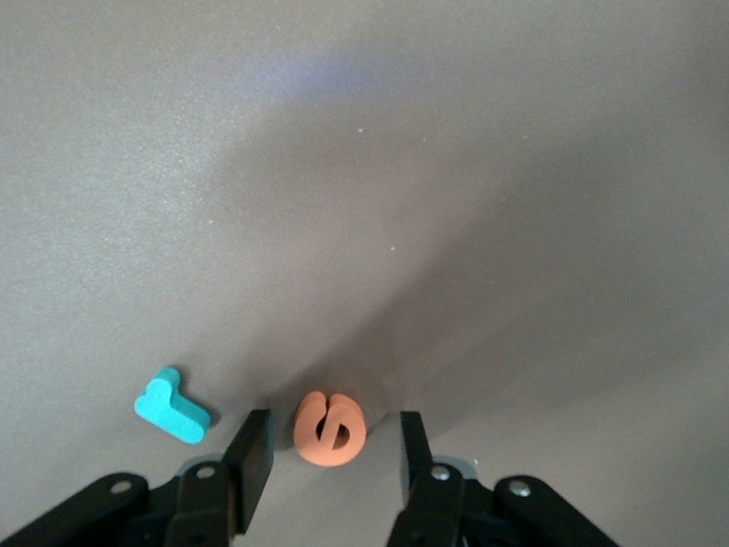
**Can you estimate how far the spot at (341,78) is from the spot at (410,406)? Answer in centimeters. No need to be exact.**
11 centimeters

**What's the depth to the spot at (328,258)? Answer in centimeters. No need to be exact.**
15 centimeters

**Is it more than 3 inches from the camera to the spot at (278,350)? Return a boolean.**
True

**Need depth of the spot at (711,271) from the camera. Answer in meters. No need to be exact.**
0.16 meters

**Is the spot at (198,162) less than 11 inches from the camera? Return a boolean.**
True

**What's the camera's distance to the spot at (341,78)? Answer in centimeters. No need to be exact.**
13 centimeters

